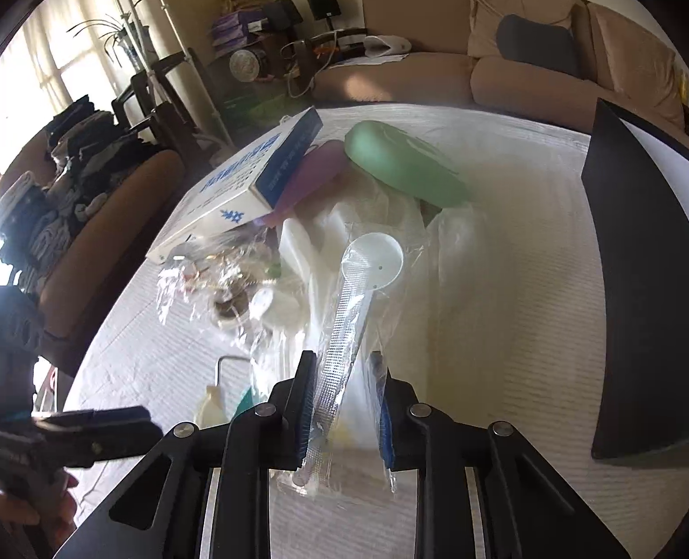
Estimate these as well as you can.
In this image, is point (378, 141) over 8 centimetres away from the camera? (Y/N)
Y
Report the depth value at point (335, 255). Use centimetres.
16.9
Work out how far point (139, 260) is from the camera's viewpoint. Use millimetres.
657
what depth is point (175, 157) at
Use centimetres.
70.6
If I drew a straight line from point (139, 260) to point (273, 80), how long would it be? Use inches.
39.7
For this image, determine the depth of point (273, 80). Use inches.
40.3
